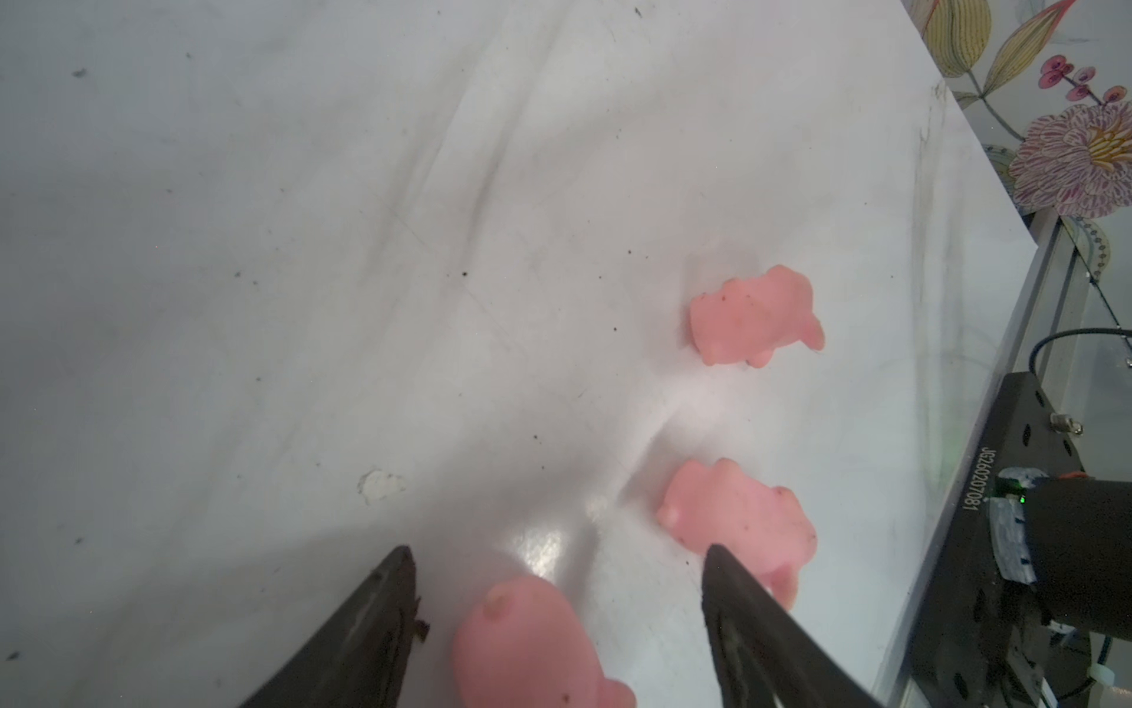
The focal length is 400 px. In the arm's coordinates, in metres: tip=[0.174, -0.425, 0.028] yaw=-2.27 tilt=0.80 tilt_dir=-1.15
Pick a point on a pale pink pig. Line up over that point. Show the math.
Pale pink pig: at (525, 657)
Going straight down, the gripper lands at: (527, 553)
Error right in the image ≈ -0.009 m
Error up in the image ≈ -0.014 m
Image right, in the arm's axes = (cos(yaw), sin(yaw)) = (cos(-2.27), sin(-2.27)) = (-0.644, -0.765)
Image up, in the arm's axes = (-sin(yaw), cos(yaw)) = (0.765, -0.644)
Move = error right * image right + error up * image up = -0.009 * (-0.644, -0.765) + (-0.014) * (0.765, -0.644) = (-0.005, 0.016) m
New position = tip + move = (0.174, -0.425) + (-0.005, 0.016) = (0.169, -0.409) m
Distance to move = sqrt((-0.005)^2 + 0.016^2) = 0.017 m
Already lined up (within 0.02 m)? 0.017 < 0.02, so yes
